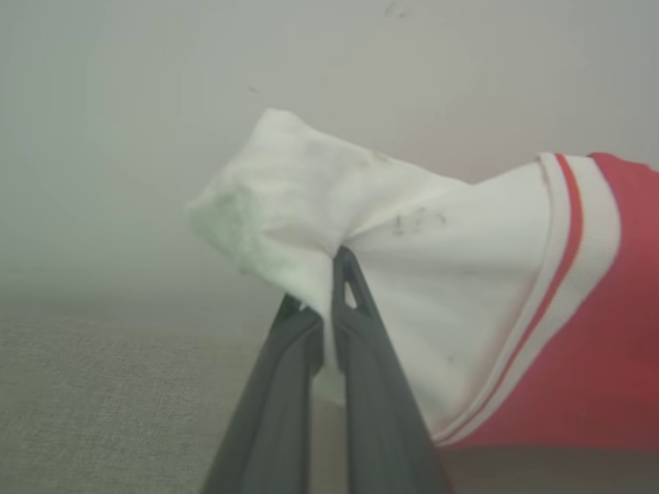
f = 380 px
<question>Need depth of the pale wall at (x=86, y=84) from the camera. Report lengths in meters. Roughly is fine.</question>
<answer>around 0.34 m</answer>
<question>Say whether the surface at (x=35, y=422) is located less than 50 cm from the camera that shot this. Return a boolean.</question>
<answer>true</answer>
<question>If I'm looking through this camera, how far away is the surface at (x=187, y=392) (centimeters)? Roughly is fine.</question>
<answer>around 26 cm</answer>
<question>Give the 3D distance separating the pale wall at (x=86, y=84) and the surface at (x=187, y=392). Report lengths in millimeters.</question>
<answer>around 291 mm</answer>
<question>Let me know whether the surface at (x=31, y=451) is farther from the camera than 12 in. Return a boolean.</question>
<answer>false</answer>
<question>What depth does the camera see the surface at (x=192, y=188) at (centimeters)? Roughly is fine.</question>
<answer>around 39 cm</answer>
